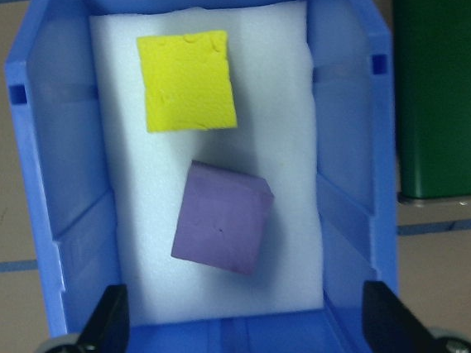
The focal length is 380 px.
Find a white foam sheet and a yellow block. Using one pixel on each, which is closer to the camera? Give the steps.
White foam sheet: pixel (270, 146), depth ≈ 31.2 cm
Yellow block: pixel (185, 68), depth ≈ 24.3 cm
Comparison: 24.3 < 31.2
Closer to the camera: yellow block
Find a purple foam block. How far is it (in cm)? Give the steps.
Pixel: (228, 203)
Edge pixels: (212, 265), (234, 172)
Size in the image = √((234 - 212)² + (265 - 172)²) = 96 px
Real size ≈ 7.0 cm
Distance = focal length · real size / size in the image = 380 · 7.0 / 96 = 27.7 cm
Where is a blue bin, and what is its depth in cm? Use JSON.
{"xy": [50, 79], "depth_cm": 23.2}
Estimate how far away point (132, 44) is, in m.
0.302
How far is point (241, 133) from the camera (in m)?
0.311
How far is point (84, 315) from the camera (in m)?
0.250
